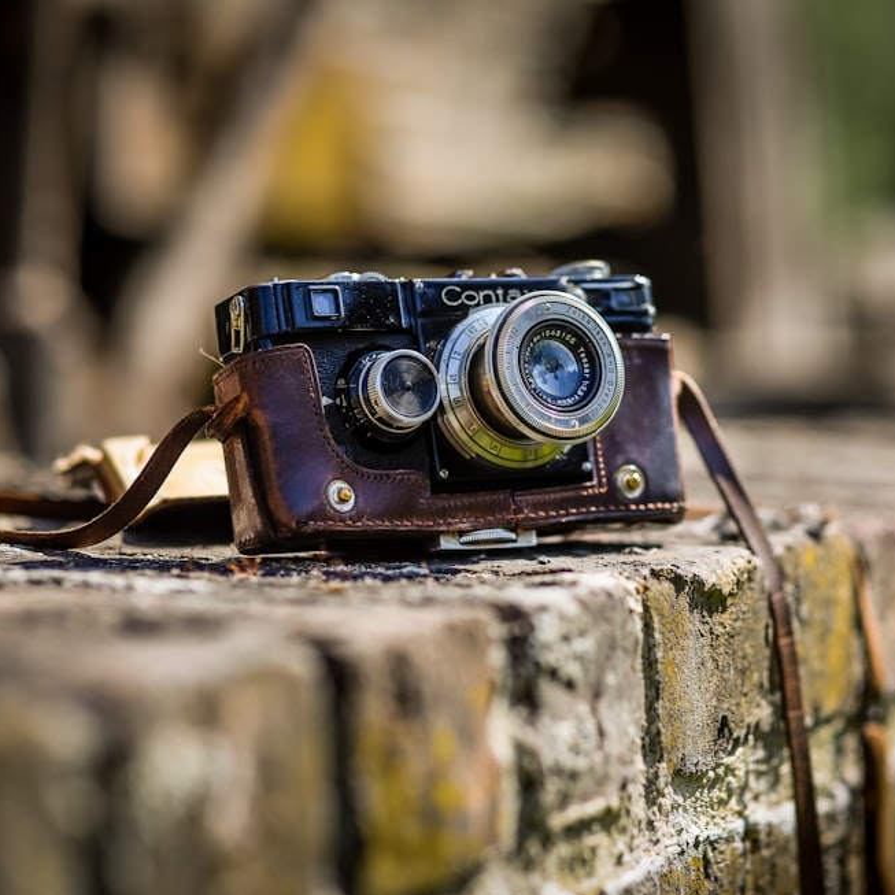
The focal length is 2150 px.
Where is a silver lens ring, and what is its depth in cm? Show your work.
Pixel: (469, 411)
Endpoints: (454, 328), (505, 468)
Apparent size = sqrt((505 - 454)^2 + (468 - 328)^2) = 149 px
Physical size ≈ 4.5 cm
Distance from the camera = focal length * physical size / apparent size = 2150 * 4.5 / 149 = 64.9 cm
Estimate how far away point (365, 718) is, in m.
0.513
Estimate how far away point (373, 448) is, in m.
0.640
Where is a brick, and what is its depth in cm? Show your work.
Pixel: (574, 722)
Endpoints: (572, 577), (580, 890)
Apparent size = sqrt((580 - 572)^2 + (890 - 577)^2) = 313 px
Physical size ≈ 8.5 cm
Distance from the camera = focal length * physical size / apparent size = 2150 * 8.5 / 313 = 58.4 cm
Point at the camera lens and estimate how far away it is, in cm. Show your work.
Pixel: (529, 378)
Endpoints: (442, 426), (613, 335)
Apparent size = sqrt((613 - 442)^2 + (426 - 335)^2) = 194 px
Physical size ≈ 5.8 cm
Distance from the camera = focal length * physical size / apparent size = 2150 * 5.8 / 194 = 64.3 cm
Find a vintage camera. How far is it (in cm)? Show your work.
Pixel: (444, 409)
Endpoints: (226, 409), (670, 400)
Apparent size = sqrt((670 - 226)^2 + (409 - 400)^2) = 444 px
Physical size ≈ 13.3 cm
Distance from the camera = focal length * physical size / apparent size = 2150 * 13.3 / 444 = 64.4 cm
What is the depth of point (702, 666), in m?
0.630
